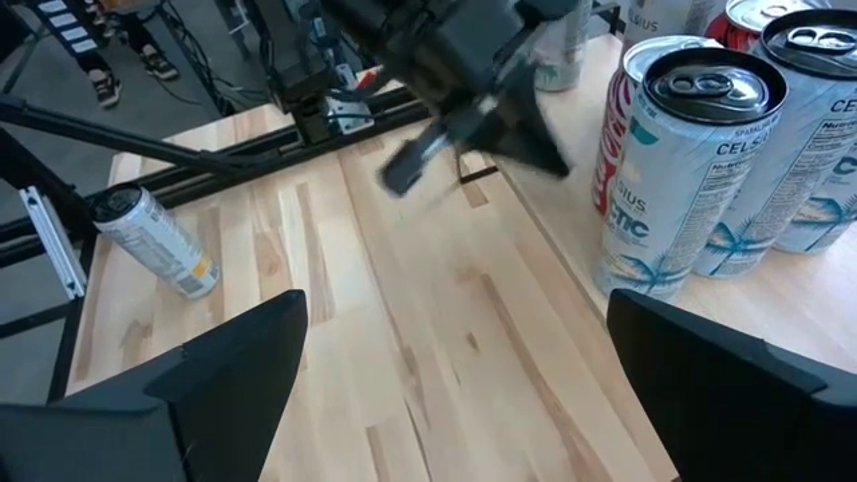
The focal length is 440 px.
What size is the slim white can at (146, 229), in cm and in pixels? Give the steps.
Physical size ≈ 15.4 cm
Endpoints: (103, 194), (214, 284)
Apparent size = √((214 − 103)² + (284 − 194)²) = 143 px
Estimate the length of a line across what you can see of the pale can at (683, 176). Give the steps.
Physical size ≈ 5.3 cm
Endpoints: (626, 148), (730, 200)
Apparent size = √((730 − 626)² + (200 − 148)²) = 116 px
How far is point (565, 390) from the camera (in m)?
0.41
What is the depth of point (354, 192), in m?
0.61
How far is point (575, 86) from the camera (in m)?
0.43
